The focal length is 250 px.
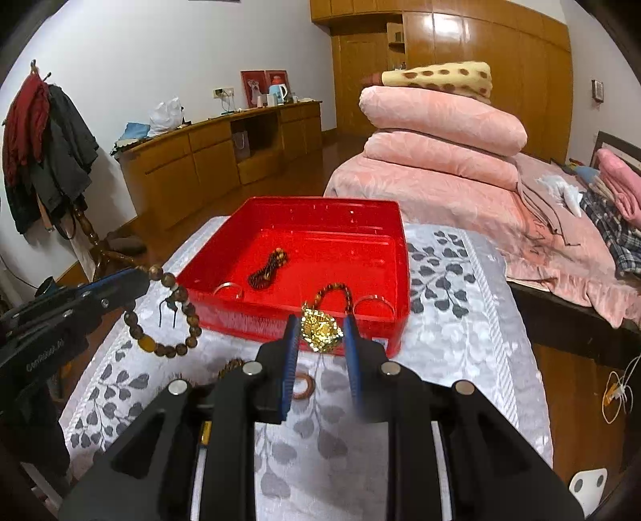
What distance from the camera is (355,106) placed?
3270 millimetres

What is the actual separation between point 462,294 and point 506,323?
7.5 centimetres

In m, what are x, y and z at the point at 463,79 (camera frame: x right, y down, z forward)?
(0.511, -0.658, 0.588)

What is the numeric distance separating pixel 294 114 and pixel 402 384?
8.448 ft

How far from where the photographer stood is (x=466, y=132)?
65.3 centimetres

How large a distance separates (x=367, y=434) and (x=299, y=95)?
3436 mm

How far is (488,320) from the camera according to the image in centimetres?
24.7

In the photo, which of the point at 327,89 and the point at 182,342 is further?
the point at 327,89

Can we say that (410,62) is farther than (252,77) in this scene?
Yes

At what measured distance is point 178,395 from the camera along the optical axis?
0.186ft

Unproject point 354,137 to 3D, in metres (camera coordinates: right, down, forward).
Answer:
(0.506, -1.938, 3.448)

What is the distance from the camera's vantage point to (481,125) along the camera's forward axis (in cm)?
60.8

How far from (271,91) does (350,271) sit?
2307 mm

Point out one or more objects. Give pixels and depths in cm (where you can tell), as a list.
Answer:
- gold pendant [321, 331]: 12.1 cm
- grey leaf-patterned cloth [441, 281]: 30.8 cm
- red tray [397, 249]
- large wooden bead bracelet [168, 317]
- brown bead bracelet [339, 291]
- dark bead string [267, 271]

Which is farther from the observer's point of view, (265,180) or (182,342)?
(265,180)

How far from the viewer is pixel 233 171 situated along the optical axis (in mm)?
1734

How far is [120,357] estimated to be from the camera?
0.736 ft

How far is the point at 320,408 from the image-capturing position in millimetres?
194
